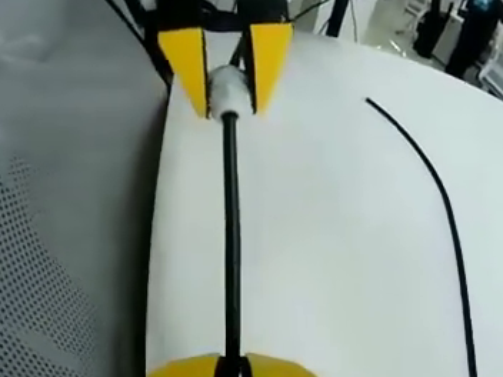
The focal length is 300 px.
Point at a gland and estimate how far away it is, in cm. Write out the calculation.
Pixel: (227, 94)
Edges: (209, 94), (248, 89)
Apparent size = sqrt((248 - 209)^2 + (94 - 89)^2) = 39 px
Actual size ≈ 1.9 cm
Depth = focal length * actual size / apparent size = 300 * 1.9 / 39 = 14.6 cm
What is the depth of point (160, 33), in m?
0.12
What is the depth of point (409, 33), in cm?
325.2
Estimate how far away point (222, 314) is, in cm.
20.0
